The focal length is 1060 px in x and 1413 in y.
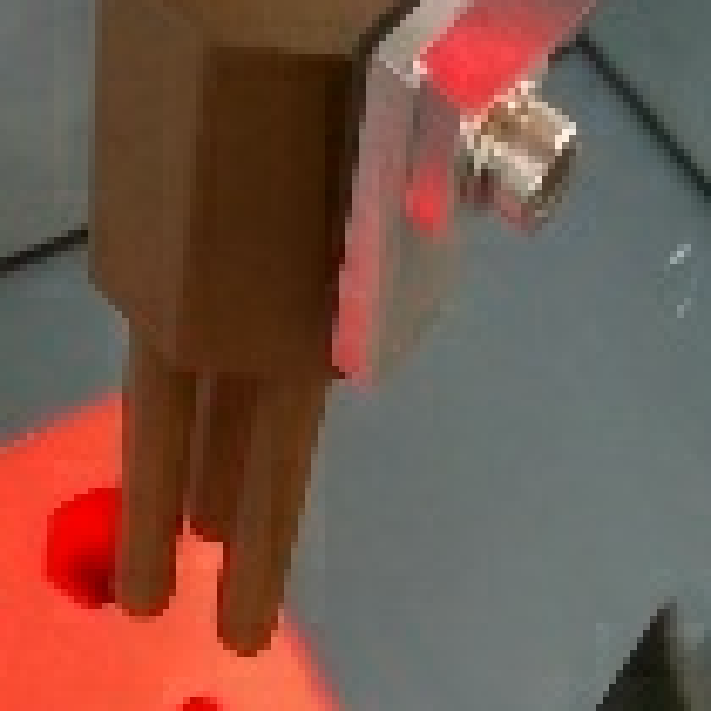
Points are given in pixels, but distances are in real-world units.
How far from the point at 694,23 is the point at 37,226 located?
1.163 feet

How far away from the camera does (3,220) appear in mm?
444

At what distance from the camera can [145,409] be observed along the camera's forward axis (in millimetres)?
159

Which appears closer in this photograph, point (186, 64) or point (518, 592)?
point (186, 64)

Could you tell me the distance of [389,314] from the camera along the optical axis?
0.419ft

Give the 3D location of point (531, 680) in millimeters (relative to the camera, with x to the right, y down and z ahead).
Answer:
(65, 92, 407)

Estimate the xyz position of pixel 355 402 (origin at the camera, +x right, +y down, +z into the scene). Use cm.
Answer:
(-0.1, 1.5, 45.7)

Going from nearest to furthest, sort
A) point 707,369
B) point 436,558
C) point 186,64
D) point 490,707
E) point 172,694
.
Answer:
point 186,64
point 172,694
point 490,707
point 436,558
point 707,369

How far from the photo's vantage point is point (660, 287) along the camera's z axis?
53.8 centimetres

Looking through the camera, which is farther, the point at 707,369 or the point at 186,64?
the point at 707,369

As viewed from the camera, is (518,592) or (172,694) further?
(518,592)

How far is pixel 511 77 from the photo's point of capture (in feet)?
0.36

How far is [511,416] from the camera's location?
1.553 ft

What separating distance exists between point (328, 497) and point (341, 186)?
0.31 metres

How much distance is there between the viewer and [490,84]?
4.32 inches

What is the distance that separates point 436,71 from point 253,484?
69 mm

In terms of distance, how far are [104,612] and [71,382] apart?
0.403 feet

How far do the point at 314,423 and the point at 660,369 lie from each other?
37.9 cm

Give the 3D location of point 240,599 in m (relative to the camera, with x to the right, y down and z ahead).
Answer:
(-0.019, 0.031, 0.176)

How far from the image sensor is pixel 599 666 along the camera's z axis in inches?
16.43

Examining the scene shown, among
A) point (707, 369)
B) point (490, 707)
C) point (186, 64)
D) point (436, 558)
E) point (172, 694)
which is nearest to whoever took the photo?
point (186, 64)

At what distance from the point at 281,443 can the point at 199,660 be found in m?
0.18

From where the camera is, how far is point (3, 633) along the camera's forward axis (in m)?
0.31
